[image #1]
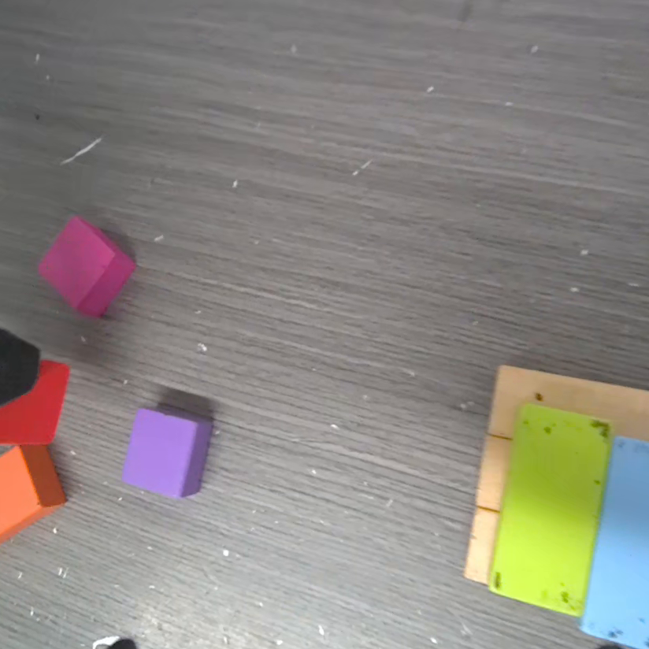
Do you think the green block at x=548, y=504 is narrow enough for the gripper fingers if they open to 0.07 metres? yes
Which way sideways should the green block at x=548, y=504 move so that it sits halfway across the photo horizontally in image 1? left
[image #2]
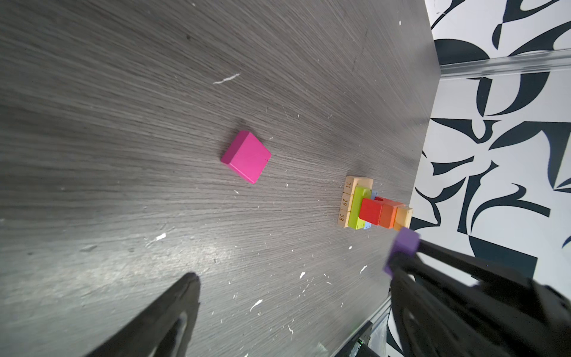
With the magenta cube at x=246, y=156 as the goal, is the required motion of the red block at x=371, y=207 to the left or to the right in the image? left
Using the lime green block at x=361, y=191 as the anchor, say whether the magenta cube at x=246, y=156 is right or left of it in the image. left
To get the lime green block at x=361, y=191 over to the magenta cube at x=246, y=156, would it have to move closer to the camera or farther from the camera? closer
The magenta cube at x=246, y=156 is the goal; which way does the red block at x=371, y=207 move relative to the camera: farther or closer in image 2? closer
